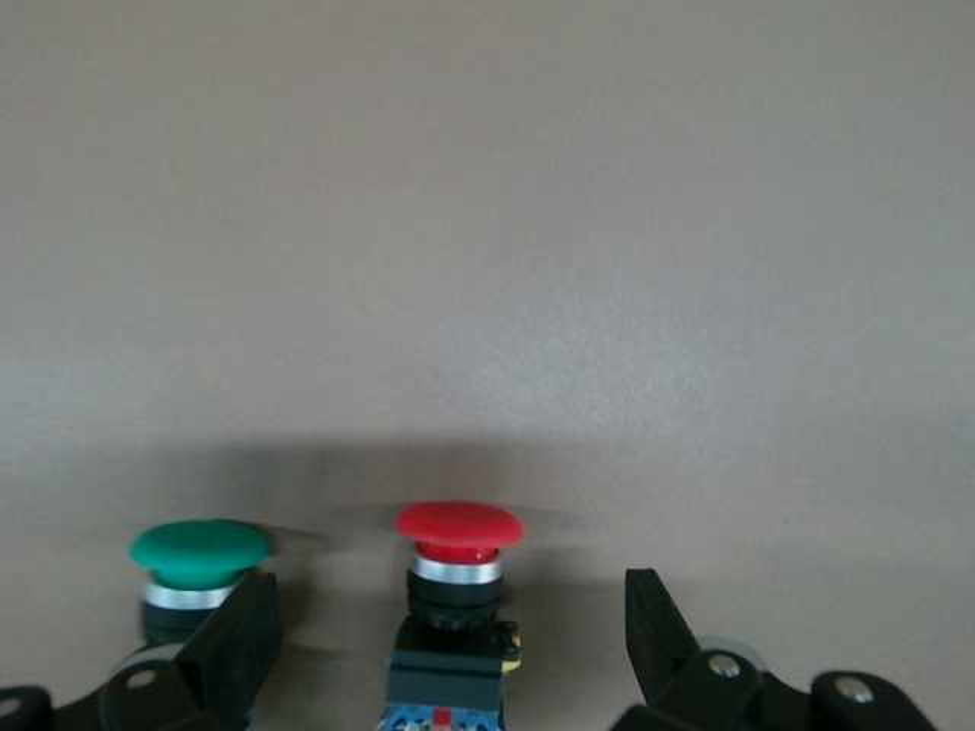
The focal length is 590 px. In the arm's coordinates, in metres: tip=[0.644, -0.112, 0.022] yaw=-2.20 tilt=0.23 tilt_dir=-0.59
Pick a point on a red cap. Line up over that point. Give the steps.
Red cap: pixel (454, 532)
Spot straight below the gripper: (454, 572)
Gap right in the image ≈ 0.000 m
Gap up in the image ≈ 0.012 m
Image right, in the arm's axes = (cos(yaw), sin(yaw)) = (cos(-2.20), sin(-2.20)) = (-0.589, -0.808)
Image up, in the arm's axes = (-sin(yaw), cos(yaw)) = (0.808, -0.589)
Move = gap right × image right + gap up × image up = 0.000 × (-0.589, -0.808) + 0.012 × (0.808, -0.589) = (0.010, -0.007) m
Target = tip + move = (0.644, -0.112) + (0.010, -0.007) = (0.654, -0.119) m
Length of the move = √(0.010² + (-0.007)²) = 0.012 m
Lined up already (within 0.02 m)? 0.012 < 0.02, so yes
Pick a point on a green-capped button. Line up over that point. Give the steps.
Green-capped button: pixel (191, 555)
Spot straight below the gripper: (454, 572)
Gap right in the image ≈ -0.079 m
Gap up in the image ≈ 0.006 m
Image right, in the arm's axes = (cos(yaw), sin(yaw)) = (cos(-2.20), sin(-2.20)) = (-0.589, -0.808)
Image up, in the arm's axes = (-sin(yaw), cos(yaw)) = (0.808, -0.589)
Move = gap right × image right + gap up × image up = -0.079 × (-0.589, -0.808) + 0.006 × (0.808, -0.589) = (0.051, 0.060) m
Target = tip + move = (0.644, -0.112) + (0.051, 0.060) = (0.695, -0.052) m
Length of the move = √(0.051² + 0.060²) = 0.079 m
Lined up already (within 0.02 m)? 0.079 ≥ 0.02, so no
